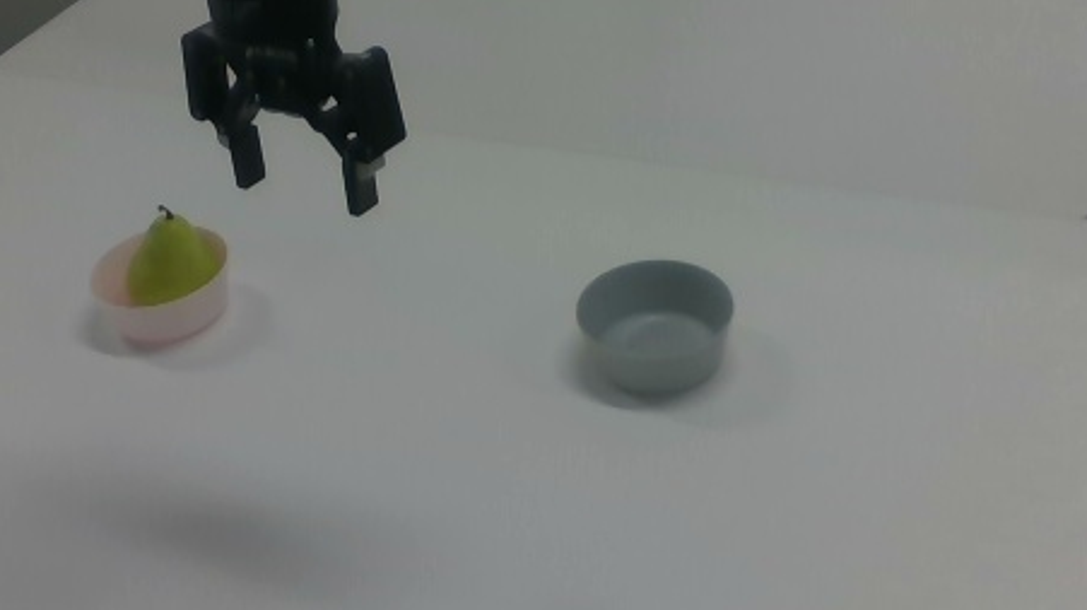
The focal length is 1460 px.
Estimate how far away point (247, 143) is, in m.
0.922
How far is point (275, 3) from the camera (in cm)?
81.4
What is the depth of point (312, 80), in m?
0.846
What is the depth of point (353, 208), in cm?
87.4
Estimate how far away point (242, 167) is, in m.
0.922
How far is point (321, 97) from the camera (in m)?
0.855
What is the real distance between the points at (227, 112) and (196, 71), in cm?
3.2
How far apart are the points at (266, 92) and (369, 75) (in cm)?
7.8
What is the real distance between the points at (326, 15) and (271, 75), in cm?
5.5
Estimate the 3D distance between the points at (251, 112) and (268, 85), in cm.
5.3
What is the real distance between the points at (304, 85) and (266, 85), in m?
0.031
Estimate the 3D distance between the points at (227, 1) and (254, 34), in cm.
2.4
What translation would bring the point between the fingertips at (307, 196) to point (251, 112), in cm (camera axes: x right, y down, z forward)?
-3.5, -5.3, 0.7
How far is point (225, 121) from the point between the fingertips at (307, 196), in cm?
6.8
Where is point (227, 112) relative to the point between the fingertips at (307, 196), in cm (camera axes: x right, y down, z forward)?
-4.8, -5.2, -1.0
